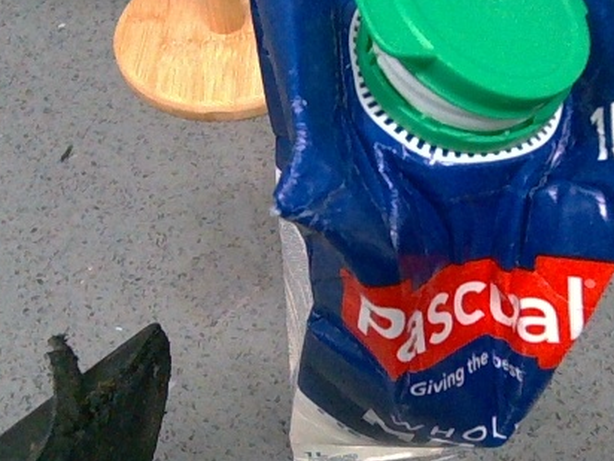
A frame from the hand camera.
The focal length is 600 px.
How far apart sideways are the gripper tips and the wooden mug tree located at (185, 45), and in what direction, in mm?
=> 108 left
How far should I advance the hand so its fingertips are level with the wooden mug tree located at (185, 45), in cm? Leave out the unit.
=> 27.1
